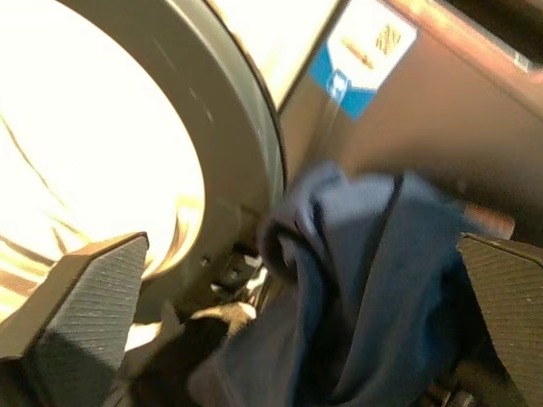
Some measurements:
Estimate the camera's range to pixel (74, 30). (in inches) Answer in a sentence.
From the viewpoint of this photo, pixel (74, 30) is 9.2 in away.
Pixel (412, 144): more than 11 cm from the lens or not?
yes
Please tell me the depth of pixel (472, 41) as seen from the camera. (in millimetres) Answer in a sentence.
Measured from the camera, pixel (472, 41) is 227 mm away.
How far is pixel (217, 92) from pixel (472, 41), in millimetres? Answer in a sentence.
The straight-line distance between pixel (217, 92) and pixel (472, 41) is 160 mm.
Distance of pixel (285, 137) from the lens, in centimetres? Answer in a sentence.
From where the picture was taken, pixel (285, 137) is about 34.1 cm away.
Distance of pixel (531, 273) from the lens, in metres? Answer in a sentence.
The distance from the camera to pixel (531, 273) is 0.083 m.
